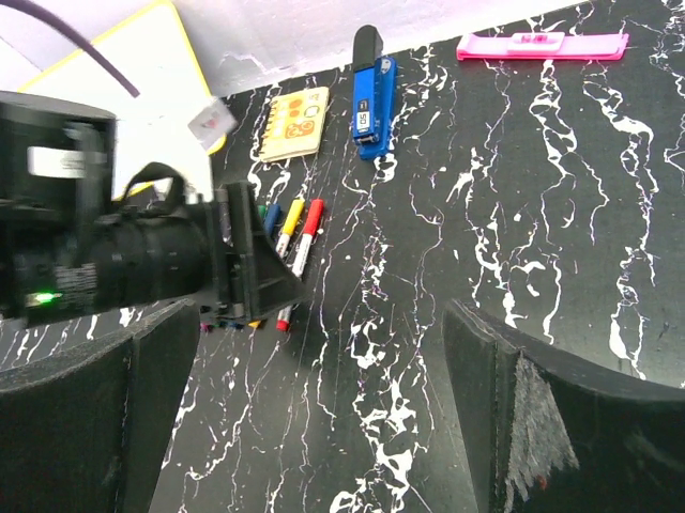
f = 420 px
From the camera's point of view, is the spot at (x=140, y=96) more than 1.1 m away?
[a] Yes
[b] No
[b] No

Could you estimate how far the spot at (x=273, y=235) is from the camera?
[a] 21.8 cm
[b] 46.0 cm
[b] 46.0 cm

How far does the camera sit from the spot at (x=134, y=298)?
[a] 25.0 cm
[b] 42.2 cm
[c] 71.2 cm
[a] 25.0 cm

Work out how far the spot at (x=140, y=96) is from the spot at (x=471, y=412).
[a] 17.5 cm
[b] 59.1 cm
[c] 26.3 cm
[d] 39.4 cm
[b] 59.1 cm

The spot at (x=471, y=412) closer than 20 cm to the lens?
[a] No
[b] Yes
[b] Yes

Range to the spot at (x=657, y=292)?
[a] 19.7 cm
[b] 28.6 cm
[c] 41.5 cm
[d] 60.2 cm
[b] 28.6 cm

